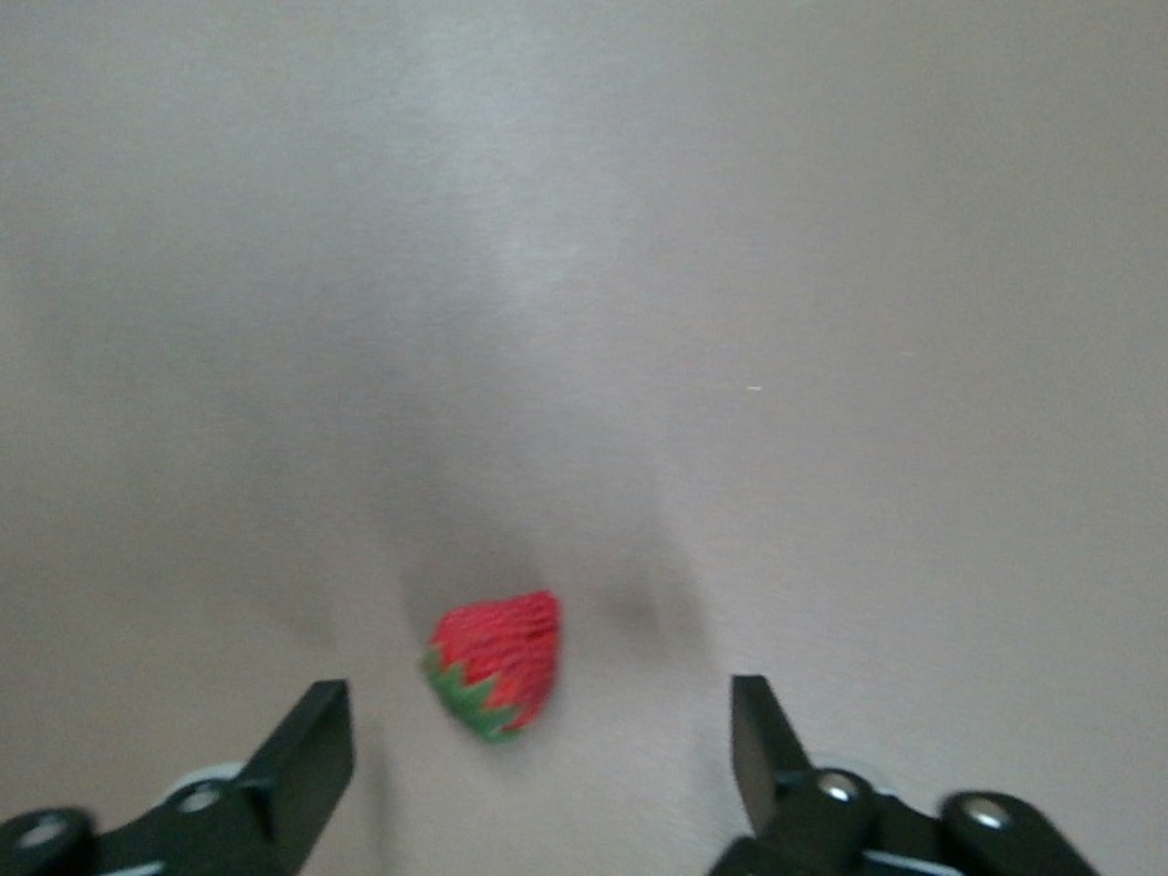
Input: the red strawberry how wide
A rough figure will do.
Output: 30mm
